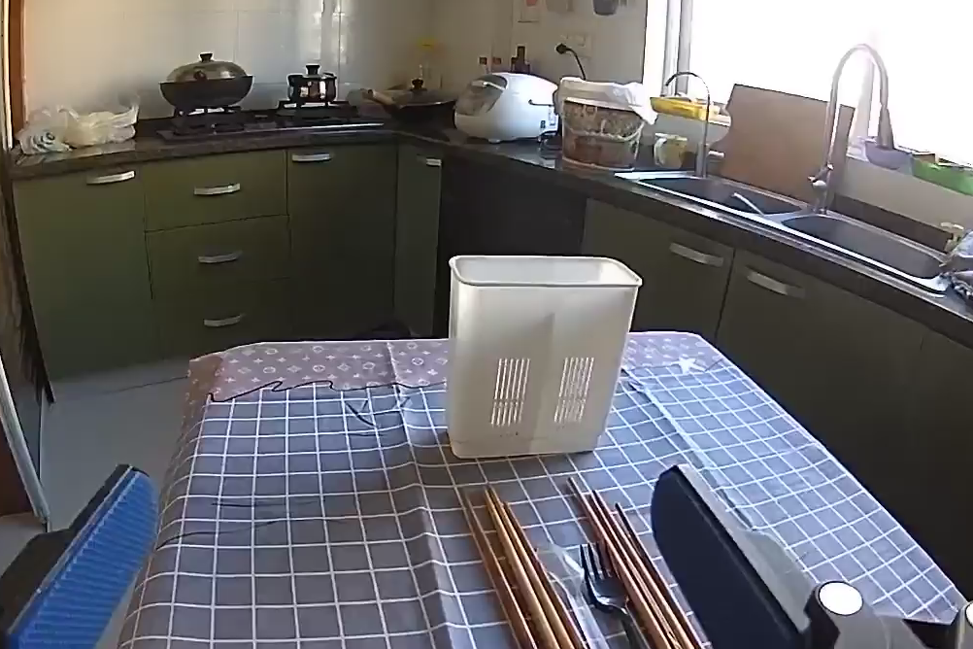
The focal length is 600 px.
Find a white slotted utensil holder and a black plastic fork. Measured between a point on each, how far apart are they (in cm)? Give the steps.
White slotted utensil holder: at (539, 356), depth ≈ 44.9 cm
Black plastic fork: at (631, 637), depth ≈ 31.0 cm
Difference in the image plane ≈ 17.1 cm
Depth difference = 44.9 − 31.0 = 13.9 cm
Distance = √(difference in the image plane² + depth difference²) = √(17.1² + 13.9²) = 22.0 cm
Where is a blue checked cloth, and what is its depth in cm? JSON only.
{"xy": [311, 642], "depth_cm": 31.2}
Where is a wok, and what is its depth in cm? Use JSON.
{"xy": [206, 84], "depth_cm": 177.8}
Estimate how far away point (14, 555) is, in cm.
113.7
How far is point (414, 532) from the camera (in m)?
0.406
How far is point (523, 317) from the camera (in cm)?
43.5
